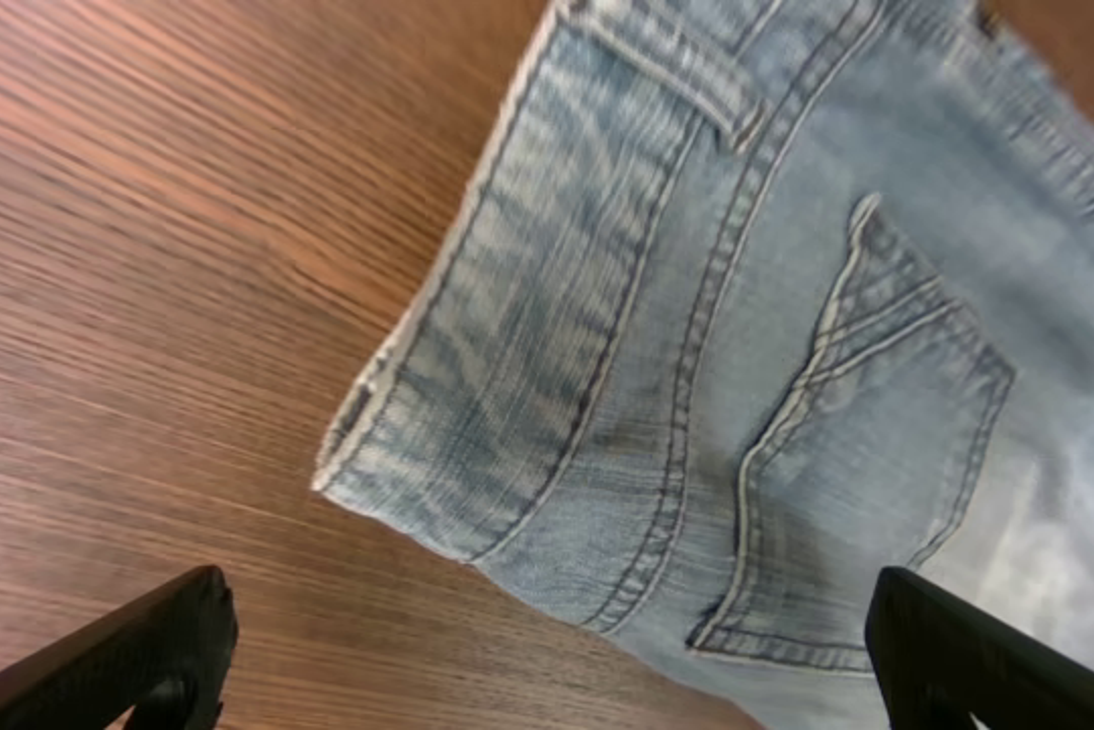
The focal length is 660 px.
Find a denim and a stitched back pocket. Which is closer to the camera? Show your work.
Denim: pixel (791, 353), depth ≈ 17.2 cm
Stitched back pocket: pixel (860, 473), depth ≈ 20.4 cm
Depths: 17.2 < 20.4
Closer to the camera: denim
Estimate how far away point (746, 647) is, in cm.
17.4
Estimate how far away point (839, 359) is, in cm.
18.1
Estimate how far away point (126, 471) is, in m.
0.157
